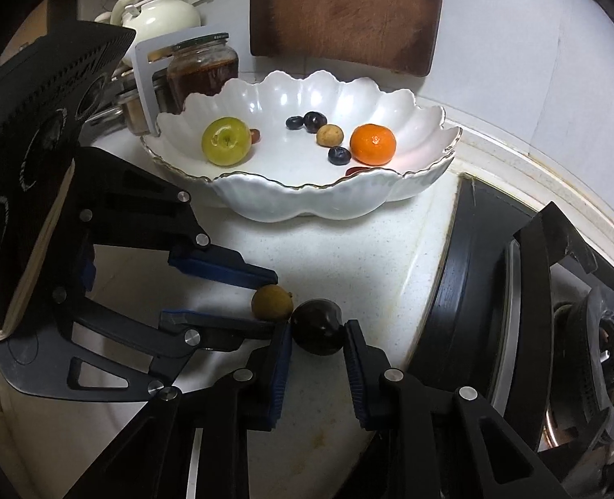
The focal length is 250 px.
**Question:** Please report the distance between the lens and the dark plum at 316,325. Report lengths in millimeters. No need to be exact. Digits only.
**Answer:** 114

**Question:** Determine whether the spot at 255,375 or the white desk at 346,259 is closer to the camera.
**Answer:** spot at 255,375

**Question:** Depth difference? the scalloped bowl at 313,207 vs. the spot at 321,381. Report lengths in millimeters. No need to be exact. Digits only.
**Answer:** 20

